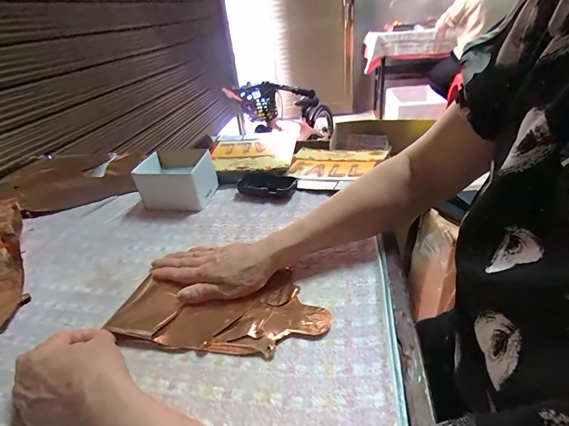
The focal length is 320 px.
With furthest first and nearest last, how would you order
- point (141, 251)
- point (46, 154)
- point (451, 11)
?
point (451, 11)
point (46, 154)
point (141, 251)

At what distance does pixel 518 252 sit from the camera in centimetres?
22.4

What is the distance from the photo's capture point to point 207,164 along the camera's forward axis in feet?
1.901

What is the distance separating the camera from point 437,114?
234.4 centimetres

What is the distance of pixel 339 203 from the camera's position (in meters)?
0.405

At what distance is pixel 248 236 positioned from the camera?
1.615 feet

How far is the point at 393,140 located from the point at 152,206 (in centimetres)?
110.8

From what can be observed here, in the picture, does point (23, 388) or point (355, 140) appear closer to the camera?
point (23, 388)

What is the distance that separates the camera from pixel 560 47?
21.5cm

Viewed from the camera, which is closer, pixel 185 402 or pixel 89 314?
pixel 185 402

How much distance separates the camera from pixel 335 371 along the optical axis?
0.301m

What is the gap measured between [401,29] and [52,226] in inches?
106.30

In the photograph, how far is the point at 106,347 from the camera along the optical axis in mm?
298

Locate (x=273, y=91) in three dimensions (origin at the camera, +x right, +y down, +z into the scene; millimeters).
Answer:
(-51, -585, 1521)

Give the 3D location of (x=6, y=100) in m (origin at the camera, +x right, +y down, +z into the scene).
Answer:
(-0.666, -0.270, 0.759)

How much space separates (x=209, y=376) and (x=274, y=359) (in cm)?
6.5

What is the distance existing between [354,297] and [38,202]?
2.014ft

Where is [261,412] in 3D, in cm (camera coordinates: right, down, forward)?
(-2.0, 17.7, 28.0)

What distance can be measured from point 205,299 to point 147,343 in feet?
0.251

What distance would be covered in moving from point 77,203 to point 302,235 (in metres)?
0.502

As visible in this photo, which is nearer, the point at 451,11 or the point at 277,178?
the point at 277,178

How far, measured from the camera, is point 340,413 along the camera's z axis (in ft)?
0.886

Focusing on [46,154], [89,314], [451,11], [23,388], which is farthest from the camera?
[451,11]
